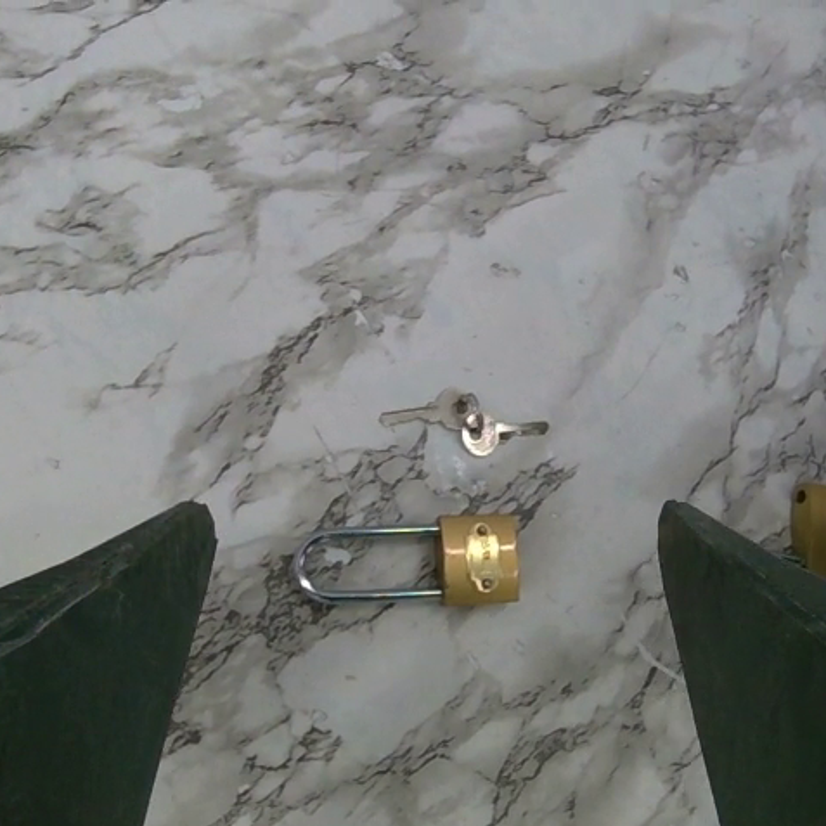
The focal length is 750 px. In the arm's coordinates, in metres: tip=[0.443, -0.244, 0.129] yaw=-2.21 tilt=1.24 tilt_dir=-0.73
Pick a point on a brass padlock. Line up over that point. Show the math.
Brass padlock: at (475, 535)
Spot straight below the gripper: (368, 590)
Offset right in the image ≈ 0.034 m
Offset up in the image ≈ 0.018 m
Image right, in the arm's axes = (cos(yaw), sin(yaw)) = (cos(-2.21), sin(-2.21)) = (-0.597, -0.803)
Image up, in the arm's axes = (-sin(yaw), cos(yaw)) = (0.803, -0.597)
Move = offset right × image right + offset up × image up = 0.034 × (-0.597, -0.803) + 0.018 × (0.803, -0.597) = (-0.006, -0.038) m
Target = tip + move = (0.443, -0.244) + (-0.006, -0.038) = (0.437, -0.282) m
Length of the move = √((-0.006)² + (-0.038)²) = 0.038 m
Lined up before the move (within 0.02 m)? 0.038 ≥ 0.02, so no
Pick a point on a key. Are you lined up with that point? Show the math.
Key: at (454, 411)
Spot straight below the gripper: (368, 590)
Offset right in the image ≈ 0.029 m
Offset up in the image ≈ 0.065 m
Image right, in the arm's axes = (cos(yaw), sin(yaw)) = (cos(-2.21), sin(-2.21)) = (-0.597, -0.803)
Image up, in the arm's axes = (-sin(yaw), cos(yaw)) = (0.803, -0.597)
Move = offset right × image right + offset up × image up = 0.029 × (-0.597, -0.803) + 0.065 × (0.803, -0.597) = (0.035, -0.062) m
Target = tip + move = (0.443, -0.244) + (0.035, -0.062) = (0.478, -0.306) m
Length of the move = √(0.035² + (-0.062)²) = 0.071 m
Lined up (within 0.02 m)? 0.071 ≥ 0.02, so no
